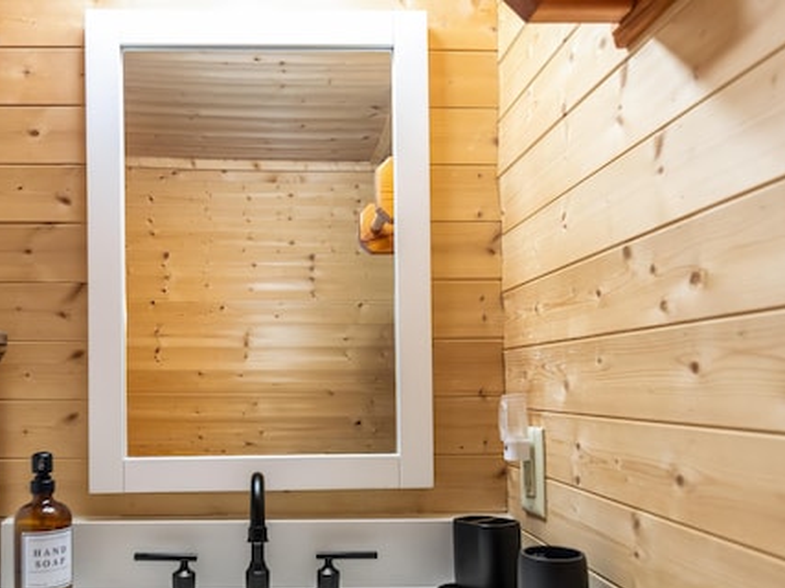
(1) distance from camera to the electrical outlet plate?
Solution: The camera is 101.3 cm from the electrical outlet plate.
(2) Distance of the black toothbrush holder at [486, 557] from the lens?
Solution: Around 98.3 cm.
(3) What depth would a depth sensor at the camera report for the soap bottle pump?
Solution: The camera is 98.0 cm from the soap bottle pump.
